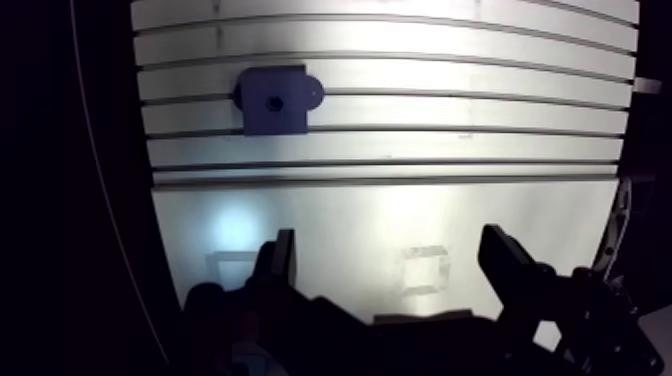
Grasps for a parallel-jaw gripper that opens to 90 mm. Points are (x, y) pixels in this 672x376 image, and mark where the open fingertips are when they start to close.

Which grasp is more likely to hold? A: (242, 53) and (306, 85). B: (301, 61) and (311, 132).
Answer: B

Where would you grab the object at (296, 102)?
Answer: [[239, 69], [312, 71]]

